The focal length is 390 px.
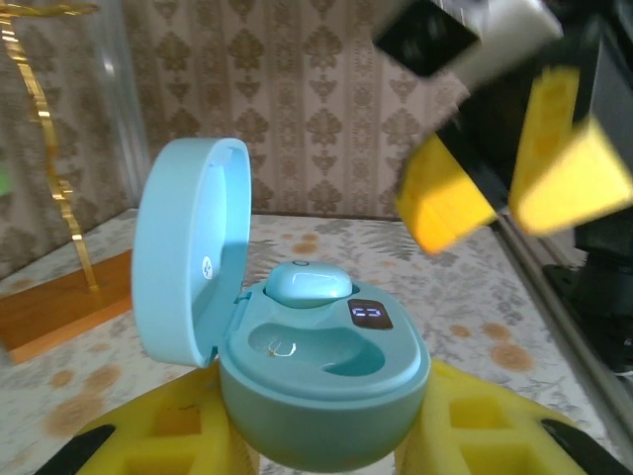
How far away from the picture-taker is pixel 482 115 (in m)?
0.202

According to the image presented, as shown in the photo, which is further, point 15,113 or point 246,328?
point 15,113

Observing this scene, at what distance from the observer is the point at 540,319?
434 mm

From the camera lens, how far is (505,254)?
0.580m

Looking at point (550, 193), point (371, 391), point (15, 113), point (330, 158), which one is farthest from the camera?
point (330, 158)

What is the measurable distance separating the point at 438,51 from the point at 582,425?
31.0 cm

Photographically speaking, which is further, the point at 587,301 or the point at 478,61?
the point at 587,301

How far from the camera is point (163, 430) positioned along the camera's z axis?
0.067 m

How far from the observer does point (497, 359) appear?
0.375 m

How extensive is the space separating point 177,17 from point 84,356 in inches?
23.39

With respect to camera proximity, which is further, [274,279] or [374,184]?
[374,184]

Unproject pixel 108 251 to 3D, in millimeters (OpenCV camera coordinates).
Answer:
(-339, 22, 613)

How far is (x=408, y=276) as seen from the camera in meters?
0.525

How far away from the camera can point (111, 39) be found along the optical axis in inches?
27.57

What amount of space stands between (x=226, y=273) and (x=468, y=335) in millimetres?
376

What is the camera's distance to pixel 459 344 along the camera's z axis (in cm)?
39.7

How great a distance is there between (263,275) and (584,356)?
38.0cm

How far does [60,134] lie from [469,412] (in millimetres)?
760

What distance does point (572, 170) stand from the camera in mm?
128

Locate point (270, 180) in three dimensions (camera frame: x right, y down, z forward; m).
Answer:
(-0.100, -0.116, 0.779)

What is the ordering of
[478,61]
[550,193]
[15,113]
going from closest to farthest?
[550,193] → [478,61] → [15,113]

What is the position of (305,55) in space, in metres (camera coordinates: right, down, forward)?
(-0.026, -0.319, 0.673)

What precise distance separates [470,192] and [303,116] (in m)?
0.558
